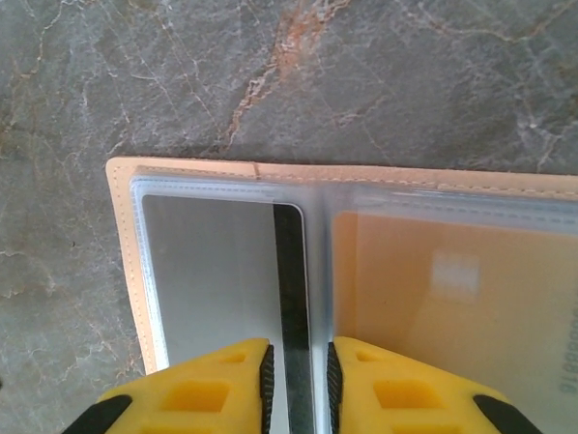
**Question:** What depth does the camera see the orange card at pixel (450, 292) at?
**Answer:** approximately 0.077 m

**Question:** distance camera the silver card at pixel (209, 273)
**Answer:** approximately 0.113 m

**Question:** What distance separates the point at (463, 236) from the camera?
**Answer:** approximately 0.074 m

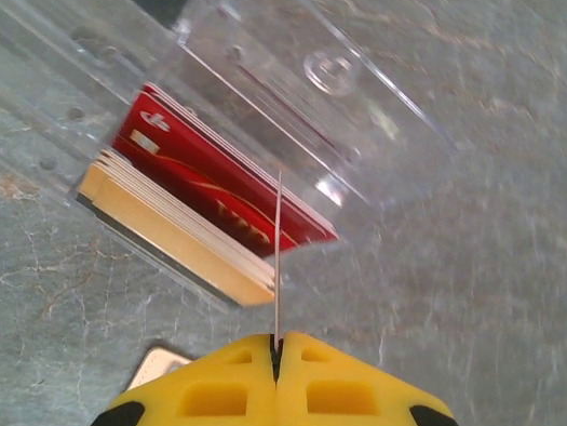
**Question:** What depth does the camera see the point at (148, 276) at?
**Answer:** approximately 0.212 m

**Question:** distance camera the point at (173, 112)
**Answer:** approximately 0.141 m

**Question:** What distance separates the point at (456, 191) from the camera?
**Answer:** approximately 0.278 m

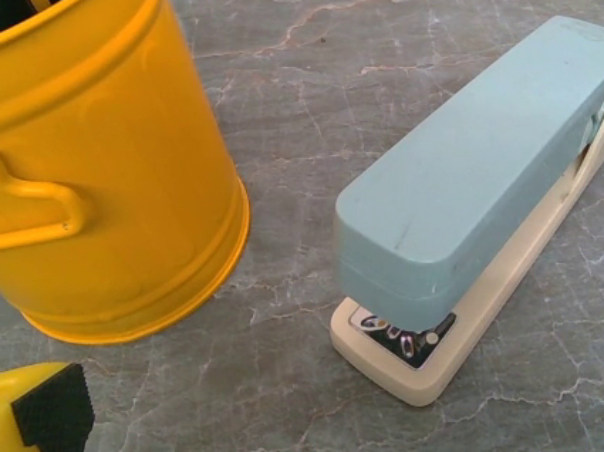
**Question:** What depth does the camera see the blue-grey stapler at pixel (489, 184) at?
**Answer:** approximately 0.133 m

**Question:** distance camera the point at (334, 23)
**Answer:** approximately 0.290 m

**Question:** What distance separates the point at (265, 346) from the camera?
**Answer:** approximately 0.188 m

